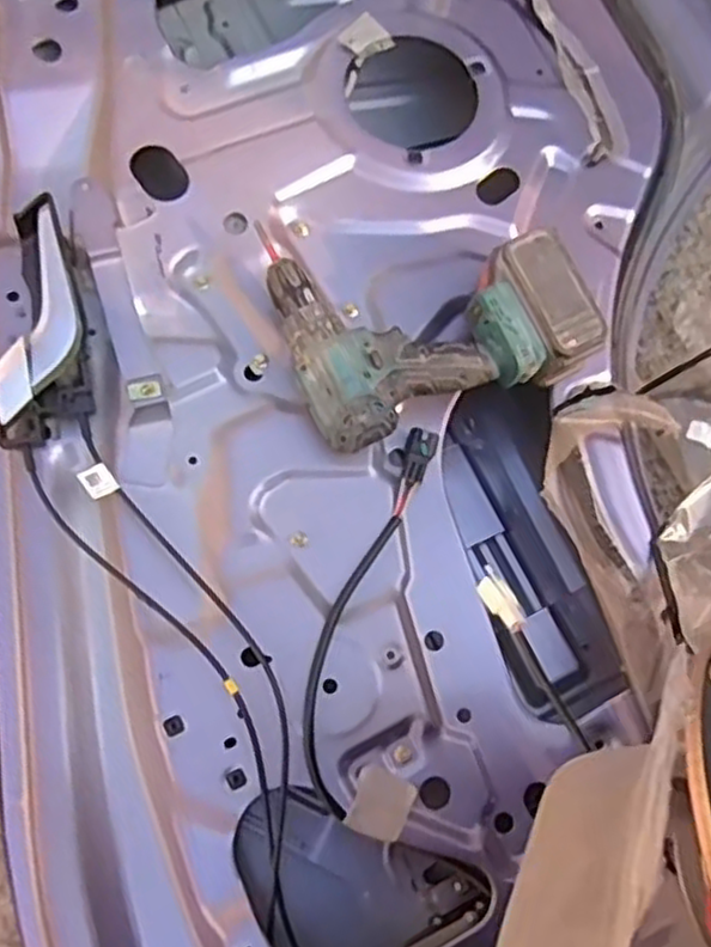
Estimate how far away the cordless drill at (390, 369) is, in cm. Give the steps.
Edge pixels: (284, 340), (605, 340)
Physical span ≈ 26.0 cm
Apparent span = 605 - 284 = 321 px
Focal length ≈ 830 px
Distance from the camera = focal length * physical span / apparent span = 830 * 26.0 / 321 = 67.2 cm
